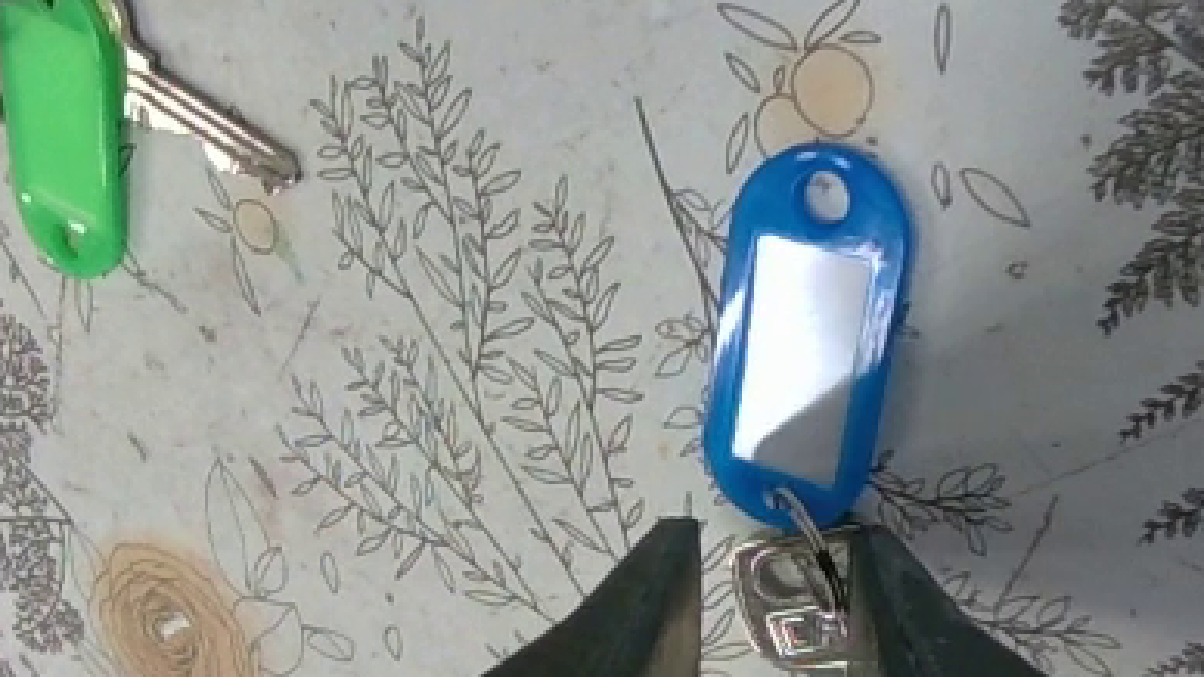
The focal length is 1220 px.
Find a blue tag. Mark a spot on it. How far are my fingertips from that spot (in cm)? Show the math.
Where the fingertips would meet: at (772, 551), depth ≈ 14.9 cm
Blue tag: at (817, 253), depth ≈ 14.1 cm
Forward = object depth - fingertip depth = 14.1 - 14.9 = -0.8 cm
Right of the fingertips ≈ 0.5 cm
Down from the fingertips ≈ -3.5 cm
Distance = sqrt(forward^2 + right^2 + down^2) = sqrt((-0.8)^2 + 0.5^2 + (-3.5)^2) = 3.6 cm
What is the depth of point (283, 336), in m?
0.184
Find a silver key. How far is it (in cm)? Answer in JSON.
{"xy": [162, 104], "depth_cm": 17.4}
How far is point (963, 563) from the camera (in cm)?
15.1
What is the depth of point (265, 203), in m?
0.176
